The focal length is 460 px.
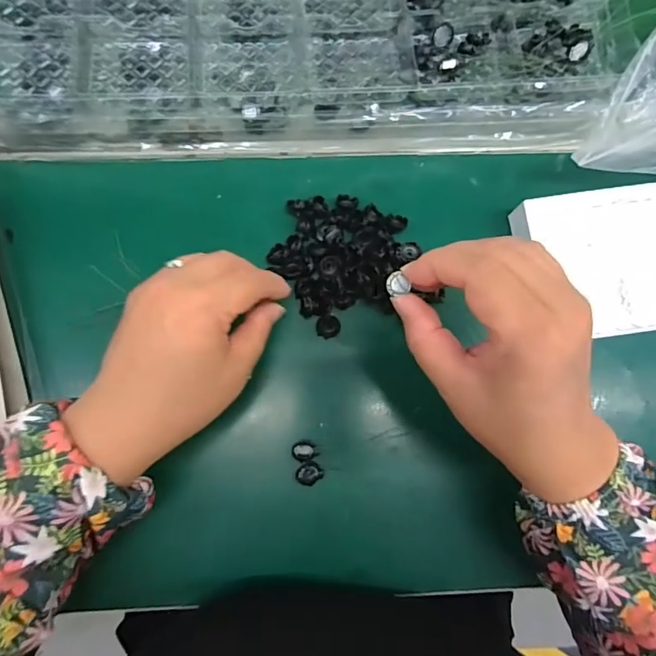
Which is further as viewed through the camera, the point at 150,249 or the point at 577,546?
the point at 150,249

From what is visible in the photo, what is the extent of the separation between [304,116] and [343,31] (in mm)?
63

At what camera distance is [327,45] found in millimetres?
317

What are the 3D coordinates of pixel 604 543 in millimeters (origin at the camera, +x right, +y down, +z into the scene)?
(131, 102, 218)

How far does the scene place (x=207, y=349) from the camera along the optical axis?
0.221 metres

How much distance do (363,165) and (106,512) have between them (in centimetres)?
27.5

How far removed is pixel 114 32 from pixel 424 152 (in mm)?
227

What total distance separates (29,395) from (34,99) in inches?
7.37

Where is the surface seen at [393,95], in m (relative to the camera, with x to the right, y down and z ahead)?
(0.044, -0.155, 0.307)

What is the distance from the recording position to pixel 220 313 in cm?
22.6

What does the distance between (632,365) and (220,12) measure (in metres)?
0.377

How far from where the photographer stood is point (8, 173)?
0.321 m

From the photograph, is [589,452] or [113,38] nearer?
[589,452]

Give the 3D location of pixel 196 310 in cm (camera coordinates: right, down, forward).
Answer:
(-6.3, -0.8, 21.9)

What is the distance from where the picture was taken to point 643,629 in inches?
8.94

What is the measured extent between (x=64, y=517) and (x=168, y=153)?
9.74 inches

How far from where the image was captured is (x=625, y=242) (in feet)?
1.094

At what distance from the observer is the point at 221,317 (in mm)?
226

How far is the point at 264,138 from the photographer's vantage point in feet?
1.100

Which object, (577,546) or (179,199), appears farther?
(179,199)

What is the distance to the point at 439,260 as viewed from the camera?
20.4 cm
